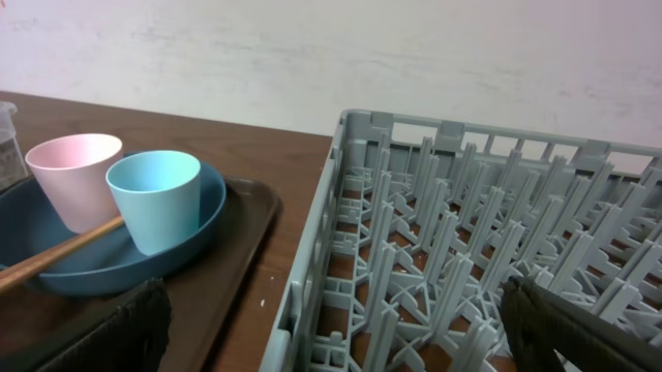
The distance from the fingertips to the brown tray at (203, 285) is 243 mm.
Looking at the pink cup and the chopstick, the one closer to the robot's fingers is the chopstick.
